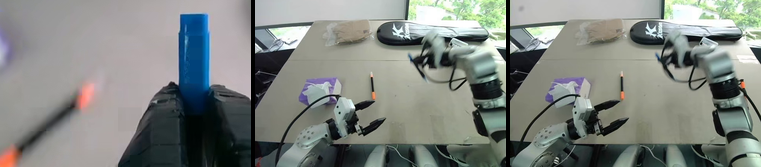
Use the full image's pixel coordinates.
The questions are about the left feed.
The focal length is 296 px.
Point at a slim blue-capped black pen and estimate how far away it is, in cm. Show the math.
Location: (193, 63)
Edges: (194, 13), (194, 113)
Span in the image = 113 - 13 = 100 px
Actual span: about 3.1 cm
Distance = focal length * actual span / span in the image = 296 * 3.1 / 100 = 9.2 cm
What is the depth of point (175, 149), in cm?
6.2
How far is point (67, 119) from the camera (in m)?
0.28
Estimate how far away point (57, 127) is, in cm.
27.2
